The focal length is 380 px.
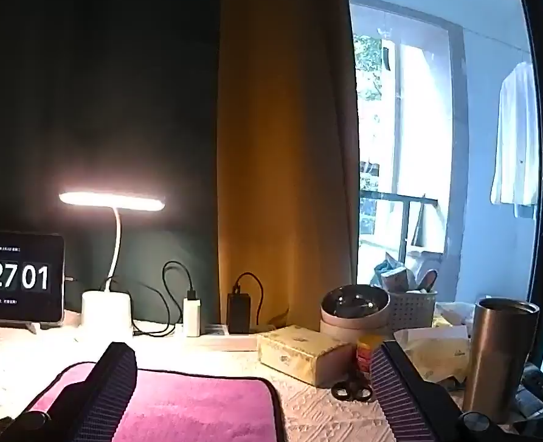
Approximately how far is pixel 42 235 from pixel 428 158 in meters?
2.43

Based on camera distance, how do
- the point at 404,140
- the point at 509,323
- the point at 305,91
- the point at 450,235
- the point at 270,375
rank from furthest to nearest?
1. the point at 404,140
2. the point at 450,235
3. the point at 305,91
4. the point at 270,375
5. the point at 509,323

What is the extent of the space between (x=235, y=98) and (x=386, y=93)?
2137 mm

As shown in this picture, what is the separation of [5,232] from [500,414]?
88.9cm

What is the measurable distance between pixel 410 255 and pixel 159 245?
229.1 cm

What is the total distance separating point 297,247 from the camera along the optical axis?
684 mm

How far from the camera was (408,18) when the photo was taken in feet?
7.21

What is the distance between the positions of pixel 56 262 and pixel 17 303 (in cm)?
11.6

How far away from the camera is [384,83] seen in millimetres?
2484

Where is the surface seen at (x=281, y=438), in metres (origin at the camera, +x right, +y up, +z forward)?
(0.014, -0.237, 0.361)

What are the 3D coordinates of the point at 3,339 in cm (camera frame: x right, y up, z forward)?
(-45.9, -19.8, 50.1)

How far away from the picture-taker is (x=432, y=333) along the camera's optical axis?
51.3 centimetres

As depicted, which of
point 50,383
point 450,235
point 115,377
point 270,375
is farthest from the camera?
point 450,235

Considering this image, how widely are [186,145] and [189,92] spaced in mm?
103

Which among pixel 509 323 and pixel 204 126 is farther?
pixel 204 126

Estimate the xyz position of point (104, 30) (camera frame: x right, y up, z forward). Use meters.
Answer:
(-0.333, 0.394, 0.641)

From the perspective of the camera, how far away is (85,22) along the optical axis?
25.01 inches

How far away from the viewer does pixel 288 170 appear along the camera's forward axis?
67.3 cm

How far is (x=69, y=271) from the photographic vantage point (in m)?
0.68

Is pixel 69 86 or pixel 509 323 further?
pixel 69 86

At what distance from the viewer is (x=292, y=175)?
672mm

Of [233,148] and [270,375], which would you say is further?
[233,148]

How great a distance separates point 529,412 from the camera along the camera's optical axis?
36.7cm
